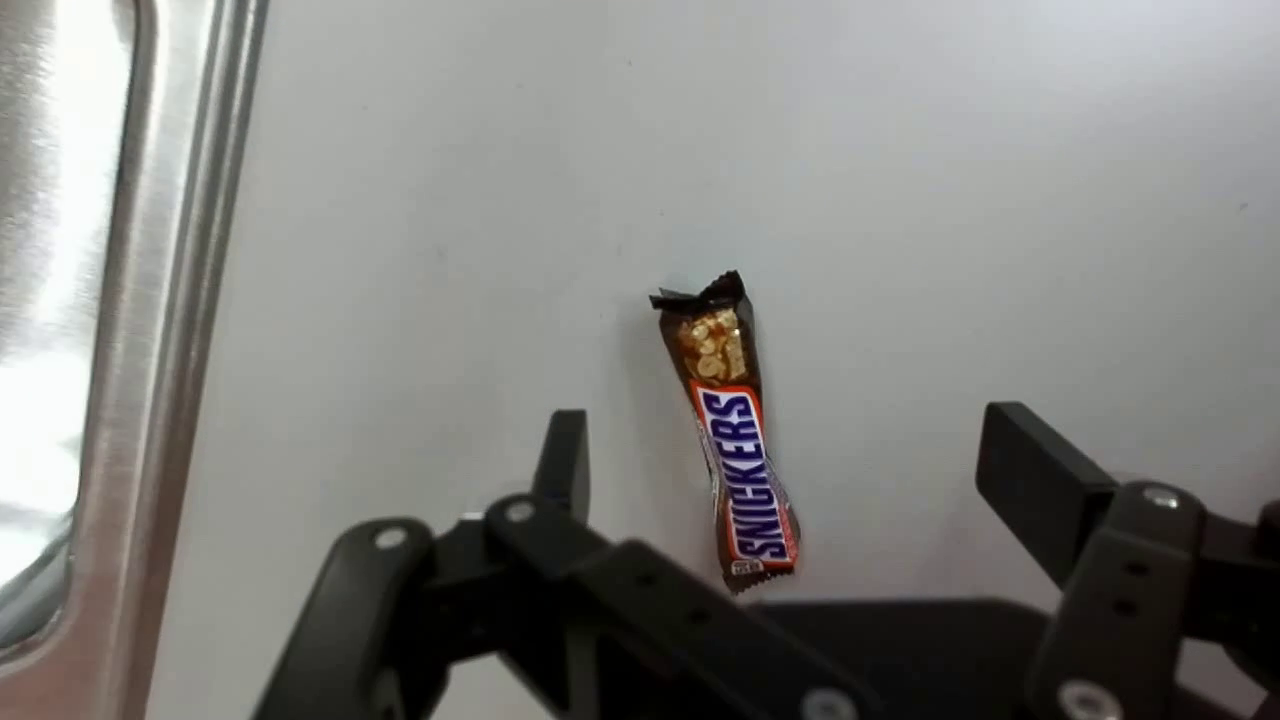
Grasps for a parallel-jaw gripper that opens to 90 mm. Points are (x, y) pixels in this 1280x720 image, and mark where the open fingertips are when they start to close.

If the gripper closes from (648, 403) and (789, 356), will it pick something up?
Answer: Yes

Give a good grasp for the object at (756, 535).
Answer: [[675, 451], [785, 420]]

